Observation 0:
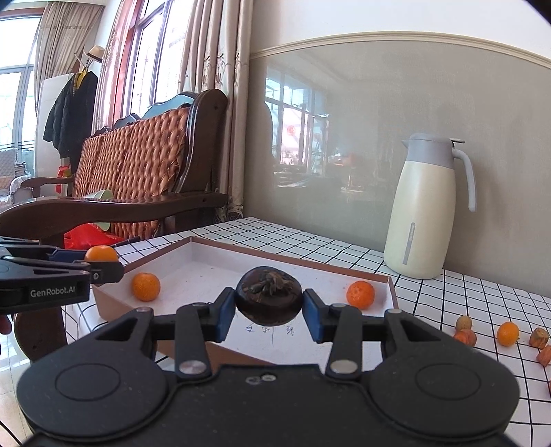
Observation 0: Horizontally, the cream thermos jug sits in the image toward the right.
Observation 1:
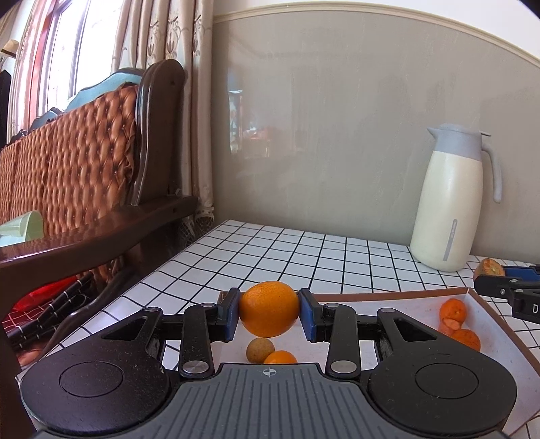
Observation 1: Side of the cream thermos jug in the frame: right.
